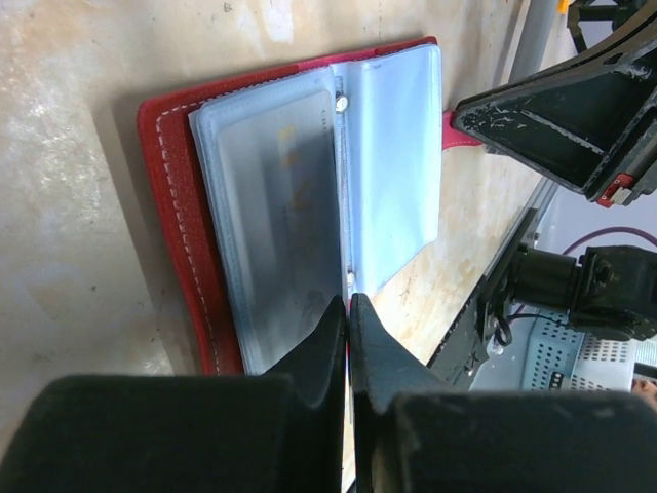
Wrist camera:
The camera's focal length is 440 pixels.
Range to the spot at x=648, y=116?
Around 19.7 centimeters.
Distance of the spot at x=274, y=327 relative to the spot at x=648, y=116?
Around 19.5 centimeters.
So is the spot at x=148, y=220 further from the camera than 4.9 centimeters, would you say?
Yes.
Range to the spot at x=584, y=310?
Roughly 40.8 centimeters from the viewpoint.
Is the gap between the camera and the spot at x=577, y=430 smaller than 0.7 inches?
No.
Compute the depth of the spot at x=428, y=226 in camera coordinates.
Somewhere near 22.1 centimeters.
